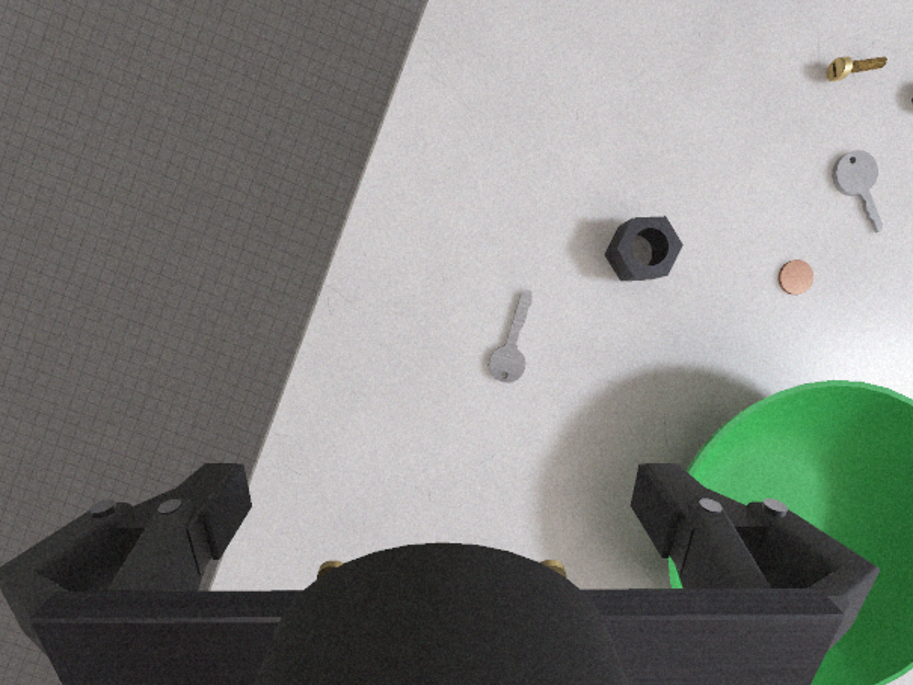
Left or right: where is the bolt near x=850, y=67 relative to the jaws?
Right.
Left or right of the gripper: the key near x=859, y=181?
Right.
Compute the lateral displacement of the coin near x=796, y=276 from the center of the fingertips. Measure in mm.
209 millimetres right.
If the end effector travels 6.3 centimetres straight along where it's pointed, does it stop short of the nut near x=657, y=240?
Yes.
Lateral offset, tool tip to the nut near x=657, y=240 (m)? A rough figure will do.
0.12 metres right.
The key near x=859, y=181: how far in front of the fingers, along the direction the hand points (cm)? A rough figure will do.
17 centimetres.
